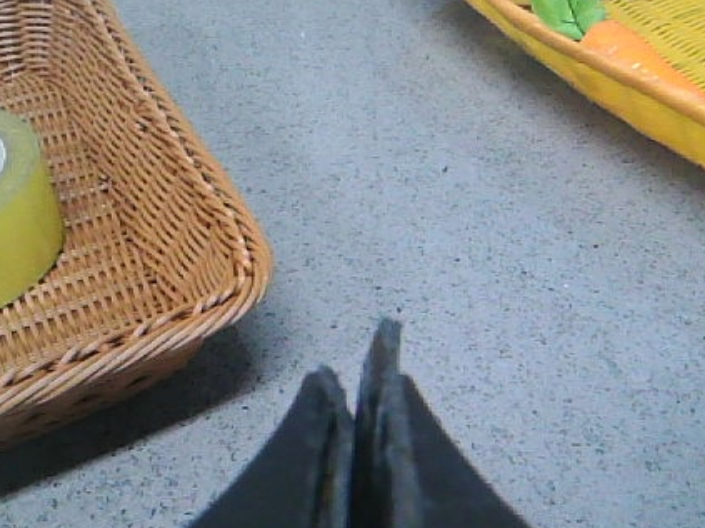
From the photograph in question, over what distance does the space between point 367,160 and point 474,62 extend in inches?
5.33

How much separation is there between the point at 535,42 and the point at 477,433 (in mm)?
259

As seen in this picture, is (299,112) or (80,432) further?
(299,112)

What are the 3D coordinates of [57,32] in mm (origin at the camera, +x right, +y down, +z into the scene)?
(-185, -146, 517)

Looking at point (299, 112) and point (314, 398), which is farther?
point (299, 112)

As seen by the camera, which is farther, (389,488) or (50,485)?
(50,485)

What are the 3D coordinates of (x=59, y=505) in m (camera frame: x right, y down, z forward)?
(-0.113, 0.093, 0.320)

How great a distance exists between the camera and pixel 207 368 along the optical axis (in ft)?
1.21

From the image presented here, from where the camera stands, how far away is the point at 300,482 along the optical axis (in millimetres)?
86

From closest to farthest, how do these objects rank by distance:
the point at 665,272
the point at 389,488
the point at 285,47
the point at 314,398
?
the point at 389,488
the point at 314,398
the point at 665,272
the point at 285,47

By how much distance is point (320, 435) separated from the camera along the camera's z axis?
9.8 cm

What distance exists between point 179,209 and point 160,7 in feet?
1.01

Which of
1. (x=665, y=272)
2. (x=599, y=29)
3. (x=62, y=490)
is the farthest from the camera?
(x=599, y=29)

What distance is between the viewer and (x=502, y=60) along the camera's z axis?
0.56m

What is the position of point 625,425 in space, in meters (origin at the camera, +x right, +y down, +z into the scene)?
(0.114, 0.067, 0.342)

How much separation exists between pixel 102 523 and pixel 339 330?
130 mm

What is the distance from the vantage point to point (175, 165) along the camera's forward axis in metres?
0.39

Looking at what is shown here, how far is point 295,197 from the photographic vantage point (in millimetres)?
457

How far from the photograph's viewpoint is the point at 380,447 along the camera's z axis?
9.7 cm

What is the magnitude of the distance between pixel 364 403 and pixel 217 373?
10.28 inches

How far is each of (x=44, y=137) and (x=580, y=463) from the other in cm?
34.6

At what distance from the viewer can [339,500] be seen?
0.294 ft

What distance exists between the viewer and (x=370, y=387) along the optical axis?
0.11m
